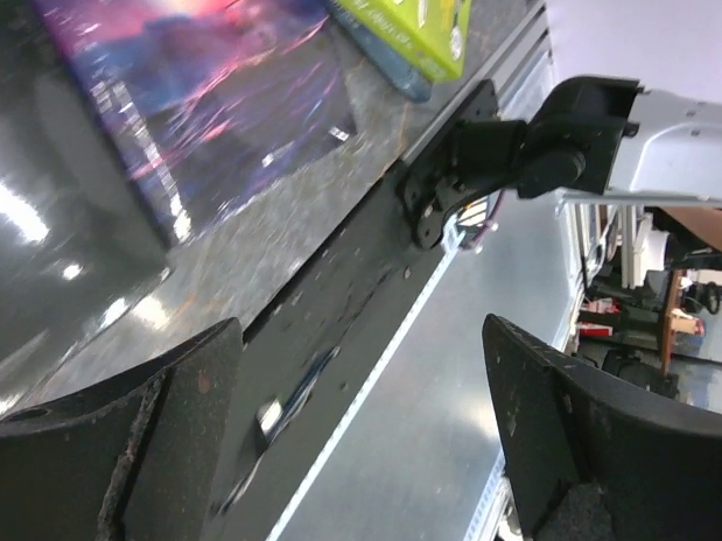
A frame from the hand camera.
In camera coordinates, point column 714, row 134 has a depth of 11 in.
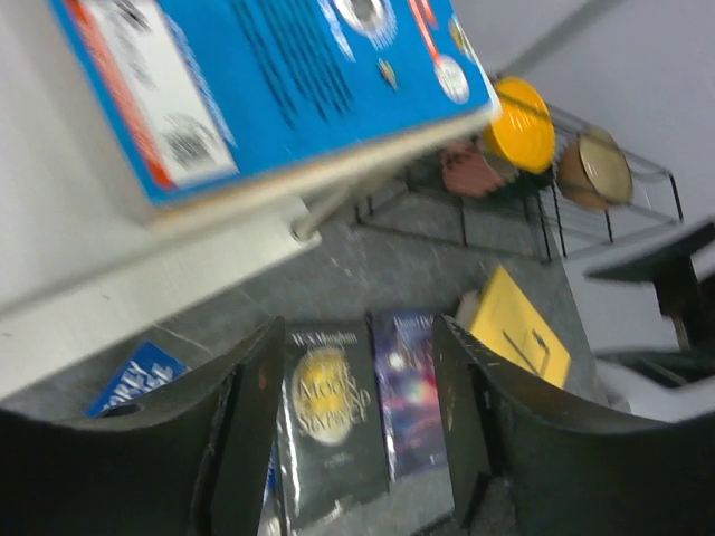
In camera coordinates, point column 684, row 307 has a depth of 17 in.
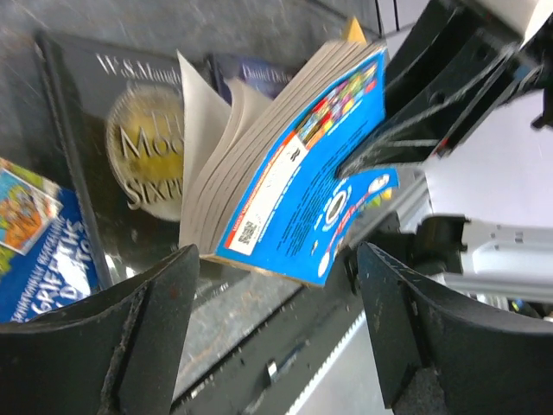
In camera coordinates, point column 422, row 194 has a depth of 31 in.
